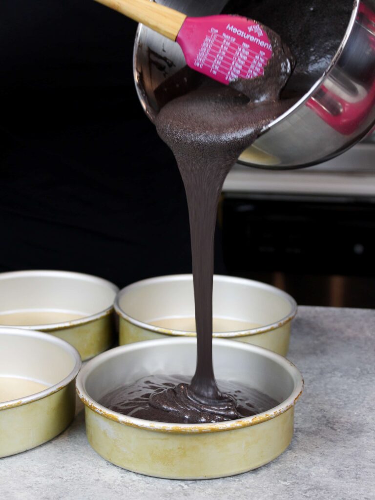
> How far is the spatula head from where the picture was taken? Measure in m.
0.847
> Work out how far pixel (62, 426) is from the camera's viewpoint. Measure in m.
0.849
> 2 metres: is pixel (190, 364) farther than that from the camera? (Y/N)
N
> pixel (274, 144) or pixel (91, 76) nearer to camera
pixel (274, 144)
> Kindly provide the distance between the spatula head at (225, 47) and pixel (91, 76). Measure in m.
0.319
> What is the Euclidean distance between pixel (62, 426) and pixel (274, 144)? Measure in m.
0.294
